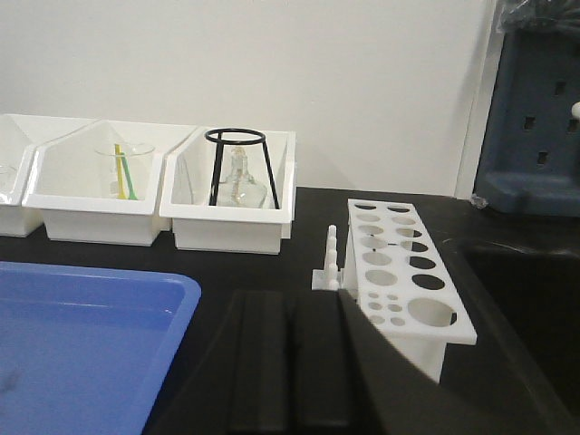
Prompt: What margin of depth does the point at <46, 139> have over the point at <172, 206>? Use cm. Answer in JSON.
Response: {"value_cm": 21.6}

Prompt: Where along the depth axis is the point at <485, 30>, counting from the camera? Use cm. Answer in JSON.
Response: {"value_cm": 71.5}

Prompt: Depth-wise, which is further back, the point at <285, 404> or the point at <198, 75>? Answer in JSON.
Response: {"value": "point at <198, 75>"}

